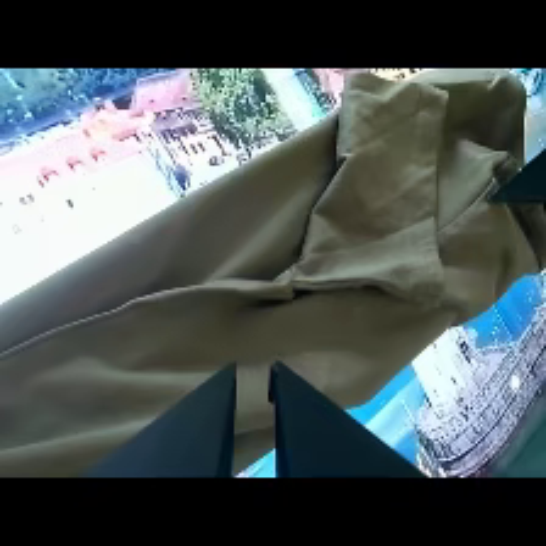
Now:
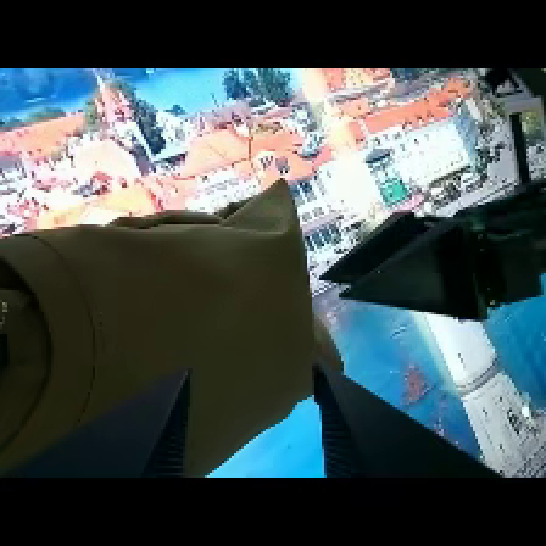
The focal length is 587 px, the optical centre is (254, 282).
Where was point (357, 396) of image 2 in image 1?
on the gripper
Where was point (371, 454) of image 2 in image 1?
on the gripper
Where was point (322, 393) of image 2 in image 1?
on the gripper
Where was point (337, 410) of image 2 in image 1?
on the gripper
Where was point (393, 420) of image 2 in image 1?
on the gripper
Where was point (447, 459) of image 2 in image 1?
on the gripper
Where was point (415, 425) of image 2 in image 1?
on the gripper
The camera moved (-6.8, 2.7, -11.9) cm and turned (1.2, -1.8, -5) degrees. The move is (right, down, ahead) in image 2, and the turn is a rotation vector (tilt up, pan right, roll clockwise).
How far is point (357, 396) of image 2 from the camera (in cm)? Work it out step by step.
In image 1: it moves with the camera, so can't triangulate
Estimated depth ≈ 14.1 cm
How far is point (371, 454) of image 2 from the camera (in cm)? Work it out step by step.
In image 1: it moves with the camera, so can't triangulate
Estimated depth ≈ 11.9 cm
